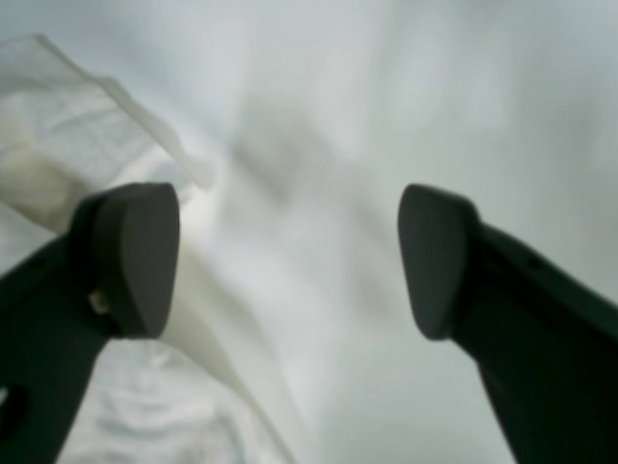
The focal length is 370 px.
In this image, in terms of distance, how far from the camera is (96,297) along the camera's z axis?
0.07m

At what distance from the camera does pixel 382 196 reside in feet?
0.59

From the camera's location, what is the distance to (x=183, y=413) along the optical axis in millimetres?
176

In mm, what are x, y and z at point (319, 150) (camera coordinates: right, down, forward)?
(5, -41, 185)

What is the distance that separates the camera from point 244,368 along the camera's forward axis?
0.18 m

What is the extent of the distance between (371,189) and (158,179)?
0.11 metres

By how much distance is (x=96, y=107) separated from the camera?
19.8 centimetres

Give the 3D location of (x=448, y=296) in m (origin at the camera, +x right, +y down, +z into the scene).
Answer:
(0.029, 0.013, 0.079)

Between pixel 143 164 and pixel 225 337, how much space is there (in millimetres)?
102

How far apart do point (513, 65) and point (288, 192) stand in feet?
0.40

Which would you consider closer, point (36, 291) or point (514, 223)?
point (36, 291)

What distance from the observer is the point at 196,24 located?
0.20 meters

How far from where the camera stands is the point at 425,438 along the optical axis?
16.5 cm

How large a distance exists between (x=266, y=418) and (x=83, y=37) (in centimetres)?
23.7

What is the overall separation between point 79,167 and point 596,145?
25.1 cm

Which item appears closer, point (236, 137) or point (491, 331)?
point (491, 331)

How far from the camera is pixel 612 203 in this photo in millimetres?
166

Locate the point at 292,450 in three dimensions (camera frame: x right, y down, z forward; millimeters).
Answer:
(-8, 102, 170)

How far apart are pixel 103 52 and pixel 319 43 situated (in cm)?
12.7

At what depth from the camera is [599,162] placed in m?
0.17
